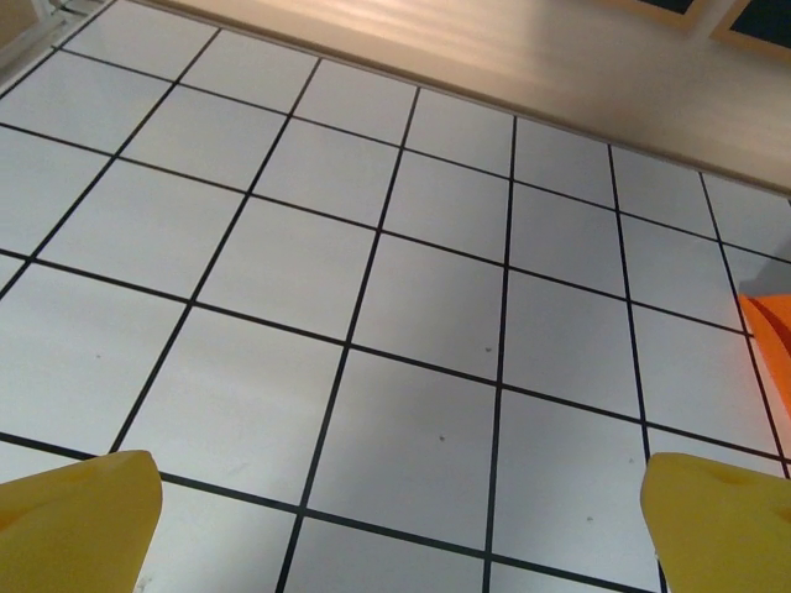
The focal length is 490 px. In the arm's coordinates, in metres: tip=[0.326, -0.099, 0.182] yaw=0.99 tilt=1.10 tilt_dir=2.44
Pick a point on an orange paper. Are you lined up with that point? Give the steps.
Orange paper: pixel (768, 314)
Where the gripper would land if lowered straight down: (314, 578)
Offset right in the image ≈ 0.331 m
Offset up in the image ≈ 0.186 m
Image right, in the arm's axes = (cos(yaw), sin(yaw)) = (cos(0.99), sin(0.99)) = (0.549, 0.836)
Image up, in the arm's axes = (-sin(yaw), cos(yaw)) = (-0.836, 0.549)
Move = offset right × image right + offset up × image up = 0.331 × (0.549, 0.836) + 0.186 × (-0.836, 0.549) = (0.026, 0.379) m
Target = tip + move = (0.326, -0.099) + (0.026, 0.379) = (0.352, 0.280) m
Length of the move = √(0.026² + 0.379²) = 0.380 m
Lined up (within 0.02 m)? 0.380 ≥ 0.02, so no
